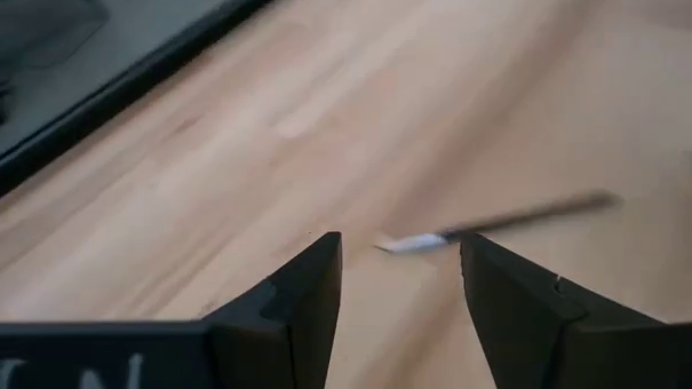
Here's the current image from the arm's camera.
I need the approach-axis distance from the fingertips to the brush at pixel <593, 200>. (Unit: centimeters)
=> That'd be 10.7 centimeters.
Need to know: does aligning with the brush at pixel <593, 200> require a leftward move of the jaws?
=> no
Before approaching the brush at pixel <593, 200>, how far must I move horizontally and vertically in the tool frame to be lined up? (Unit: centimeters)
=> It's 12.3 centimeters right and 2.7 centimeters down.
